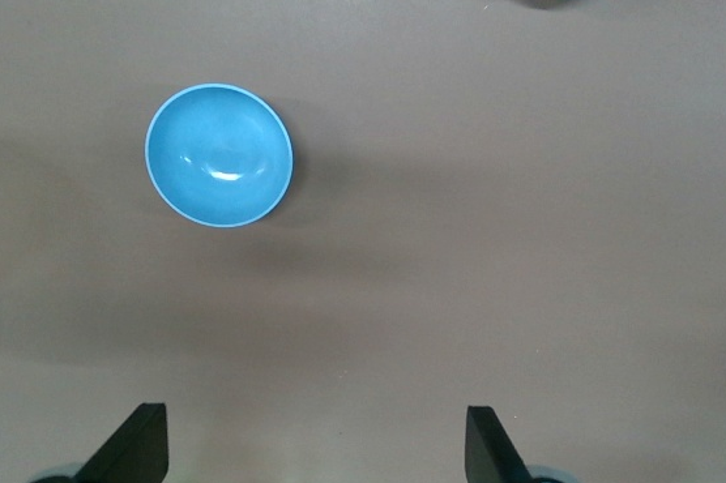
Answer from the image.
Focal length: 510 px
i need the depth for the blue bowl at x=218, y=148 496 millimeters.
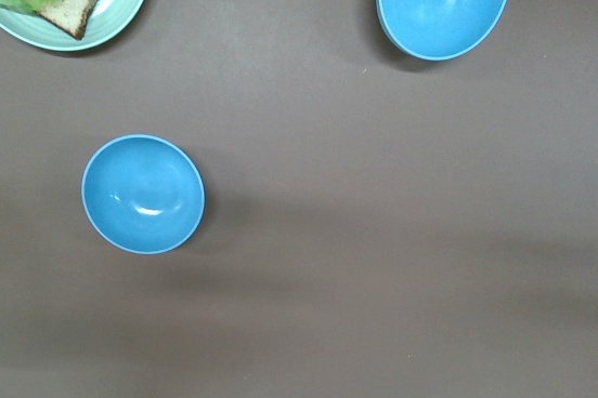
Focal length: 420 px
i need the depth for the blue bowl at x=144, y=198 500 millimeters.
